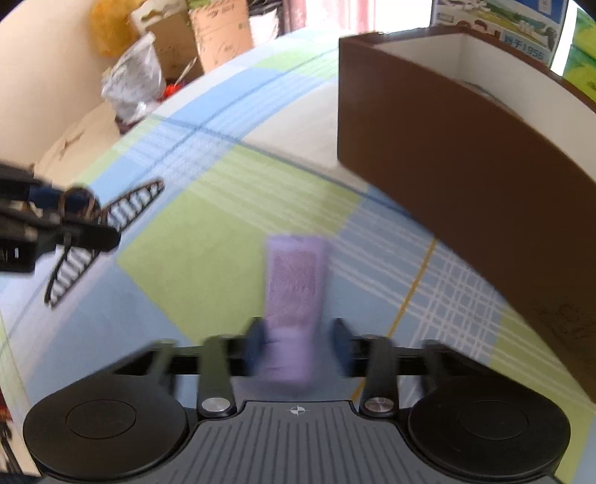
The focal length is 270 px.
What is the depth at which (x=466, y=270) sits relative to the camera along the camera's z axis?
182 millimetres

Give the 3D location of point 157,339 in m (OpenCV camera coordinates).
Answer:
(-0.098, 0.058, 0.173)

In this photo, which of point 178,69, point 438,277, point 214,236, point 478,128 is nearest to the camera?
point 478,128

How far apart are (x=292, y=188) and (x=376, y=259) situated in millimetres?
94

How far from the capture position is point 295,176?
9.53 inches

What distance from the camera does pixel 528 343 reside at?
14.7 centimetres

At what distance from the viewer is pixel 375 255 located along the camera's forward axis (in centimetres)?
19.6

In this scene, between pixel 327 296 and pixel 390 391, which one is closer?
pixel 390 391

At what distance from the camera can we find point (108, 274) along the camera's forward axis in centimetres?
20.4

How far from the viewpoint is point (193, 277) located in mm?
198

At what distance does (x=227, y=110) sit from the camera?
12.41 inches

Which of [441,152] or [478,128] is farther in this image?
[441,152]

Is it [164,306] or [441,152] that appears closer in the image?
[441,152]

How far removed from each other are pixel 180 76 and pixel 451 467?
4.005 ft

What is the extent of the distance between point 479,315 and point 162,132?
0.396m

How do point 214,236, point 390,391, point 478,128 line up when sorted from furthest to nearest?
point 214,236 > point 478,128 > point 390,391

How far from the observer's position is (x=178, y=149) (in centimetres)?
28.4

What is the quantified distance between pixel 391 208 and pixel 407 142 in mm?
65

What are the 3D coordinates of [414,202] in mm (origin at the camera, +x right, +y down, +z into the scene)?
(88, -41, 195)

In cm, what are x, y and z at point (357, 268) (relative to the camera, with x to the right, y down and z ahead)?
(4.2, 0.8, 19.2)

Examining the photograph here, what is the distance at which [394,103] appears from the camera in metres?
0.148

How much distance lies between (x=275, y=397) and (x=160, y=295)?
11.3cm

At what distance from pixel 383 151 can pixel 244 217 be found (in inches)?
4.76
